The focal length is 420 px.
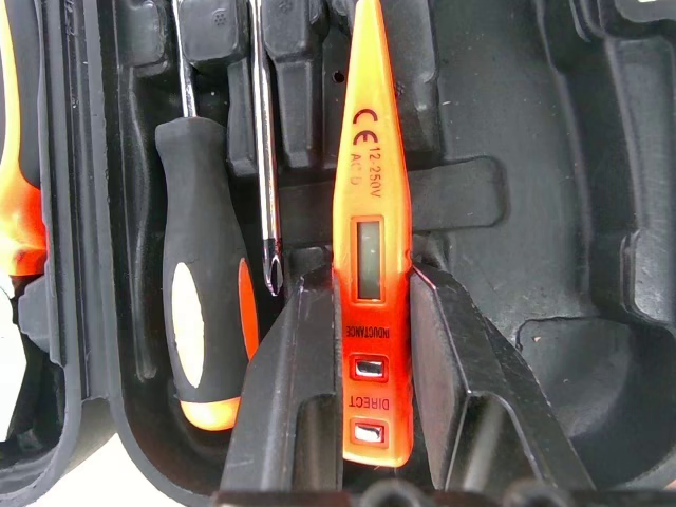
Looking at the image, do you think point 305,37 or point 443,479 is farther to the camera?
point 305,37

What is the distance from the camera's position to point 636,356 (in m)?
0.100

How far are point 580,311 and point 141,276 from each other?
0.385 ft

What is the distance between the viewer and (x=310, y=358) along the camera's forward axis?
6.4 cm

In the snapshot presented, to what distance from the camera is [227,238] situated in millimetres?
112

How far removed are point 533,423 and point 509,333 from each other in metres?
0.058

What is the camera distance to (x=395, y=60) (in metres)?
0.102

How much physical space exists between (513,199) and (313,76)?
61 millimetres

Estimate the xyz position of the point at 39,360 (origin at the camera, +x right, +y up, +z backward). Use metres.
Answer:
(-0.088, -0.031, -0.122)

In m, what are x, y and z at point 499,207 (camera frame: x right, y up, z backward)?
(0.042, 0.013, -0.110)

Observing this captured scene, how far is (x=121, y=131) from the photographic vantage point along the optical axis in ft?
0.381

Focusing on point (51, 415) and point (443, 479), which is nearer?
point (443, 479)

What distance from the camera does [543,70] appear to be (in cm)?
11.0

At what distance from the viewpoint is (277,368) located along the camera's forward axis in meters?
0.064

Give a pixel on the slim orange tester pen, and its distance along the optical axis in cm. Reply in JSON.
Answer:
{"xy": [363, 201], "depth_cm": 9.3}

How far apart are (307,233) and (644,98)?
0.281 ft

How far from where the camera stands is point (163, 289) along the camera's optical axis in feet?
0.366
